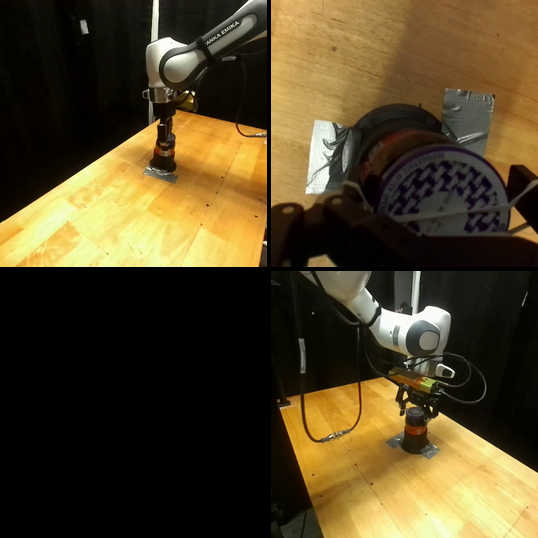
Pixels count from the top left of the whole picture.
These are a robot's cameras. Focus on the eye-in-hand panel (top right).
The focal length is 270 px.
Operator: Which one is farther, camera-wise: the point at <283, 223> or the lid at <444, 174>? Tell me briefly.
Robot: My answer is the lid at <444, 174>.
Operator: does the point at <494, 250> exceed 3.8 cm in distance from the camera
Robot: Yes.
Operator: how far away is the point at <490, 56> from the camera in this shot
Tell me briefly.
Robot: Depth: 25.7 cm.
